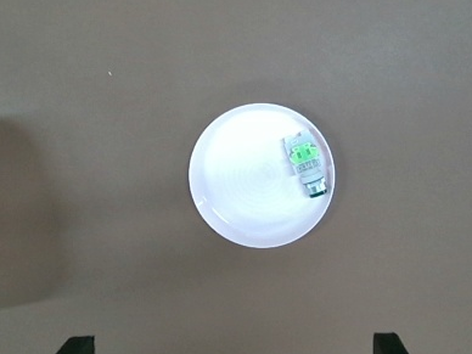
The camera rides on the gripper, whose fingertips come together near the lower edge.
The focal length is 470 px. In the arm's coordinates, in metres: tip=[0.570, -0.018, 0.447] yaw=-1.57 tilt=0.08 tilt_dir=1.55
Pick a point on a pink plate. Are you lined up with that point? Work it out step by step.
Pink plate: at (239, 181)
Where the gripper would land: (280, 179)
Offset right in the image ~ -0.054 m
Offset up in the image ~ -0.004 m
Image right, in the arm's axes = (cos(yaw), sin(yaw)) = (cos(-1.57), sin(-1.57)) = (0.001, -1.000)
Image up, in the arm's axes = (-sin(yaw), cos(yaw)) = (1.000, 0.001)
Move = offset right * image right + offset up * image up = -0.054 * (0.001, -1.000) + (-0.004) * (1.000, 0.001) = (-0.004, 0.054) m
New position = tip + move = (0.570, -0.018) + (-0.004, 0.054) = (0.566, 0.036) m
Length of the move = sqrt((-0.004)**2 + 0.054**2) = 0.054 m
Lined up (within 0.02 m)? 0.054 >= 0.02, so no
